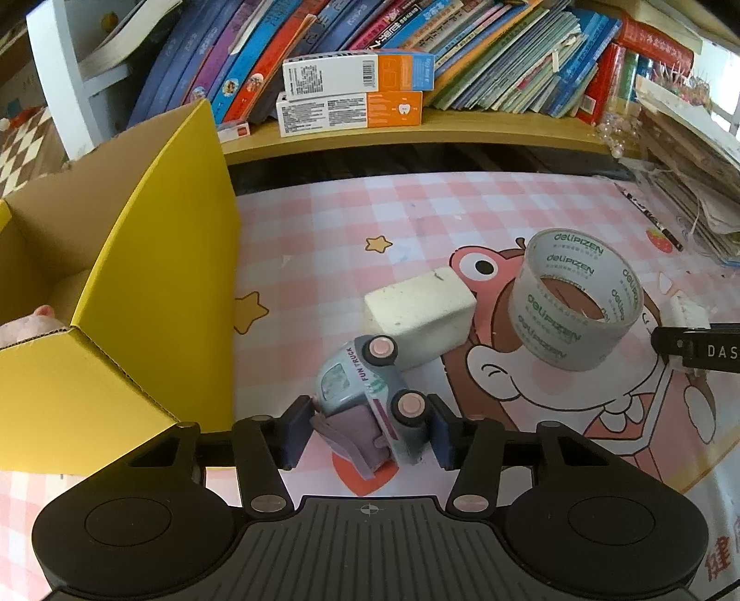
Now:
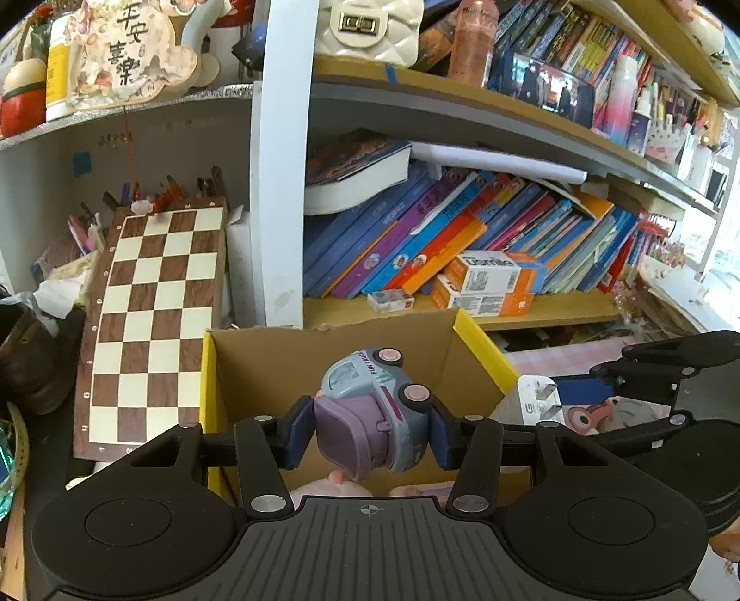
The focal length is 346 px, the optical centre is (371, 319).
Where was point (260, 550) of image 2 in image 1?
on the gripper
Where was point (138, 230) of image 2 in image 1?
[11, 143]
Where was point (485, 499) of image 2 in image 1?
on the gripper
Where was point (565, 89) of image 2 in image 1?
out of view
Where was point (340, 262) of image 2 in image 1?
[168, 107]
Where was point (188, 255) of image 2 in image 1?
[29, 147]
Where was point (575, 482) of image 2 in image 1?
on the gripper
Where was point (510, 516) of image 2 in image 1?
on the gripper
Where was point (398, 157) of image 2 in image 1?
out of view
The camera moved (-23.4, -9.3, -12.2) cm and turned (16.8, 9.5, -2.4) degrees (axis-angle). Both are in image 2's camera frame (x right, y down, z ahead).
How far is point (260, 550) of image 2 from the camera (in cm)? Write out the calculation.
Match in image 1: it moves with the camera, so can't triangulate
Depth: about 4.6 cm
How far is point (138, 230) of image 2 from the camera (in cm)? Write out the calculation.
Match in image 1: (11, 143)
Lens distortion: too large to triangulate
Depth: about 30.8 cm
